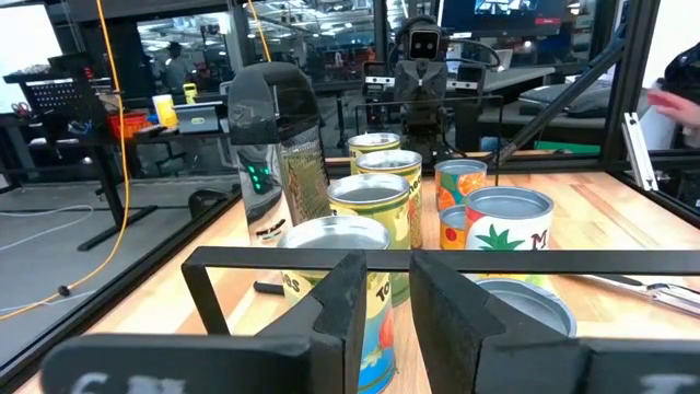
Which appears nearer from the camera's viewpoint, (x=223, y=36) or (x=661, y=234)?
(x=661, y=234)

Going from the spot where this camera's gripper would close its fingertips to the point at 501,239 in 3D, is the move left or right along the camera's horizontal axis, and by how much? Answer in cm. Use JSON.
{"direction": "right", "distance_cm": 9.9}

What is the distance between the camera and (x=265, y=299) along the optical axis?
0.397 m

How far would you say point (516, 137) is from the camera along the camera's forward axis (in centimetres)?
70.7

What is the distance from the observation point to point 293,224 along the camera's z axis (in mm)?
372

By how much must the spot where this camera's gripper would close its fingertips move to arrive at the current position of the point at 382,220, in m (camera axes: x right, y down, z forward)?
(0.012, -0.004, 0.162)

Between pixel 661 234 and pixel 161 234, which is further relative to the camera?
pixel 161 234

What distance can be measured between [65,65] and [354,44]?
91.08 inches

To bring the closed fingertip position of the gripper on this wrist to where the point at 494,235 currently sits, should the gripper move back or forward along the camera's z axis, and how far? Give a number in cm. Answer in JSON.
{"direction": "forward", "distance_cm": 15.2}

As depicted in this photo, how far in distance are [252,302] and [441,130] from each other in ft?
1.635

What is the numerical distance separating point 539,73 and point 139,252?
2.483m

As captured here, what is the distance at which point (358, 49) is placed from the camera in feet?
11.185

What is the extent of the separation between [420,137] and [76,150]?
111.58 inches

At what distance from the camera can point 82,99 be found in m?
1.938

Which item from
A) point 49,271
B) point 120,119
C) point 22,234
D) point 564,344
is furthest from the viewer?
point 22,234

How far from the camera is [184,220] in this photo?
2787 millimetres

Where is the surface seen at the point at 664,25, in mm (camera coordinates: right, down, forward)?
(536, -301, 604)

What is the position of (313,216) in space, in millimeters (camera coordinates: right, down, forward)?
(-47, 18, 419)

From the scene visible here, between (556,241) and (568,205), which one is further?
(568,205)

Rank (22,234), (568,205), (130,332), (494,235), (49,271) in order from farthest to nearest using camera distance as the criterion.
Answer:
(22,234) > (49,271) > (568,205) > (130,332) > (494,235)

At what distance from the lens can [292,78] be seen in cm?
39.7

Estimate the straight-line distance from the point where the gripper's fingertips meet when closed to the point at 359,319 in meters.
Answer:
0.034

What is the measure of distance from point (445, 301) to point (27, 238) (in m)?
3.743

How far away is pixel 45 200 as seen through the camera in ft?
11.526

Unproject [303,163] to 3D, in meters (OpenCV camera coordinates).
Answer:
(-0.055, -0.041, 0.394)

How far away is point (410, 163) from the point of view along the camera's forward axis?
13.58 inches

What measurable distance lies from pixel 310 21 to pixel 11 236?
311.0cm
